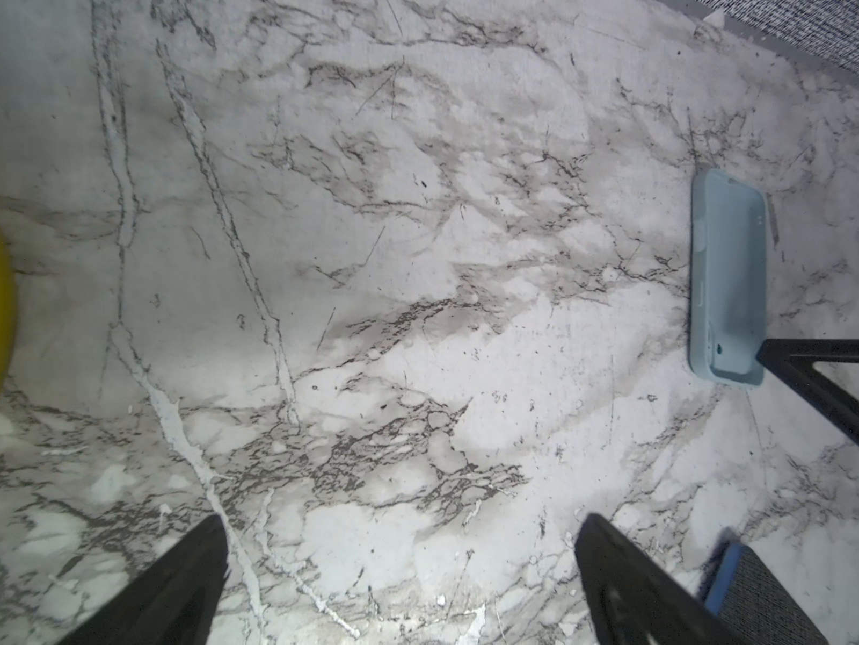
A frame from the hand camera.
Question: Which side would I find the light blue case at pixel x=730, y=263 on relative to my fingers, left or right? Answer in a sentence.
Answer: With respect to the fingers, the light blue case at pixel x=730, y=263 is located on the right.

Question: Robot, how far forward along the gripper's pointing direction is the light blue case at pixel x=730, y=263 from your fingertips? [cm] Answer in a sentence.
Answer: Depth-wise, along the approach, the light blue case at pixel x=730, y=263 lies in front of the fingers by 21.2 cm.

